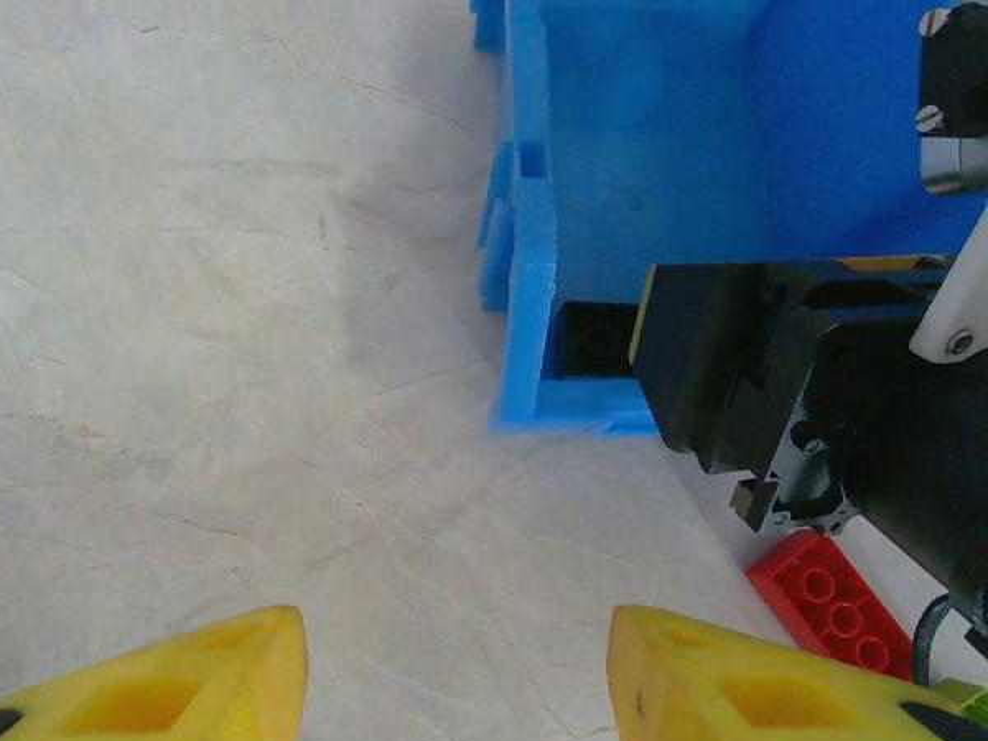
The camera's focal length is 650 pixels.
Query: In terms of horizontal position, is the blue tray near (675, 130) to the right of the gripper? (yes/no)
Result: Yes.
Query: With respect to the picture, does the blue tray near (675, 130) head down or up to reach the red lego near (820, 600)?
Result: down
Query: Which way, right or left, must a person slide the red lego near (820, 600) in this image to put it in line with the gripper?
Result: left
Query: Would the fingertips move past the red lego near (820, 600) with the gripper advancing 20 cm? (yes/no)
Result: Yes.
